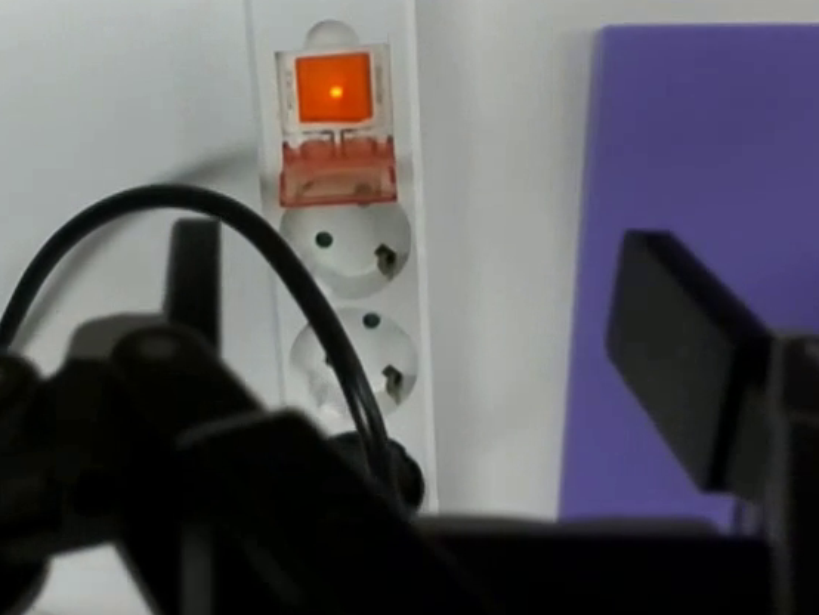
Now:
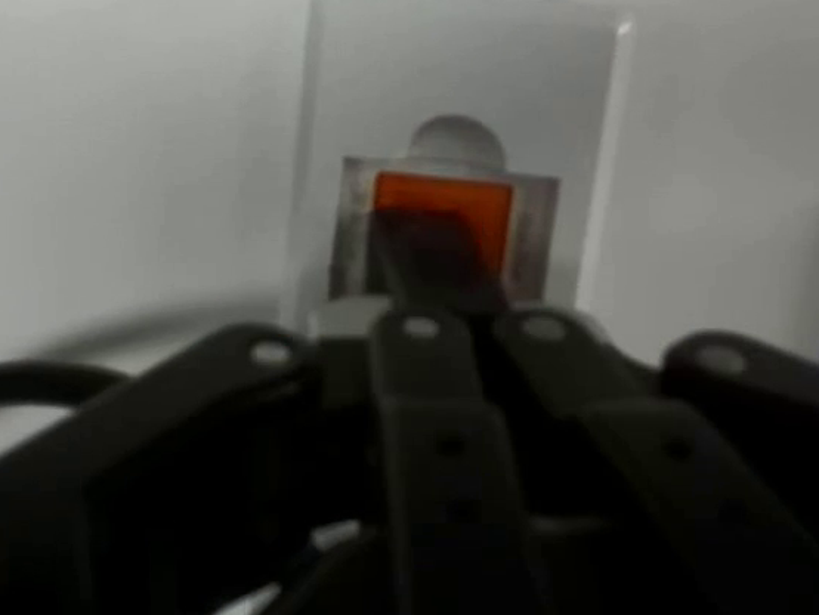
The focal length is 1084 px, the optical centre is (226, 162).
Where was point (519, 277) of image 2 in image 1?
[381, 101]
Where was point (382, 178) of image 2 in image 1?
[297, 60]
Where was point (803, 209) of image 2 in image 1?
[547, 38]
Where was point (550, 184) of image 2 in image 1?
[385, 47]
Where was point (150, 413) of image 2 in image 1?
on the gripper
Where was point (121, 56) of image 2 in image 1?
[139, 16]
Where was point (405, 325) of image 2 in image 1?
on the gripper
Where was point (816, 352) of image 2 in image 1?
[571, 120]
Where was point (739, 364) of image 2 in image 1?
on the gripper
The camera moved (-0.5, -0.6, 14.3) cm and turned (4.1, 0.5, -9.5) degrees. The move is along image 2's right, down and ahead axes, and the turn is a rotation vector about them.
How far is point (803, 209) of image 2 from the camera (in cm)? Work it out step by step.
In image 1: (547, 38)
Lens distortion: small
Corrected for the turn = (547, 38) rotated by (-4.1, -0.5, 9.5) degrees = (545, 169)
Shift in x = 545 − 803 = -258 px
Pixels from centre = 545 − 226 = 319 px
Depth = (focal length × move right − pixels from centre × move ahead) ÷ shift = (1084 × (-0.5) − 319 × 14.3) ÷ (-258) = (-542 − 4561.7) ÷ (-258) = -5103.7 ÷ (-258) = 19.8 cm
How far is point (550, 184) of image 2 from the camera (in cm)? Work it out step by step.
In image 1: (385, 47)
Lens distortion: small
Corrected for the turn = (385, 47) rotated by (-4.1, -0.5, 9.5) degrees = (385, 152)
Shift in x = 385 − 550 = -165 px
Pixels from centre = 385 − 226 = 159 px
Depth = (focal length × move right − pixels from centre × move ahead) ÷ shift = (1084 × (-0.5) − 159 × 14.3) ÷ (-165) = (-542 − 2273.7) ÷ (-165) = -2815.7 ÷ (-165) = 17.1 cm
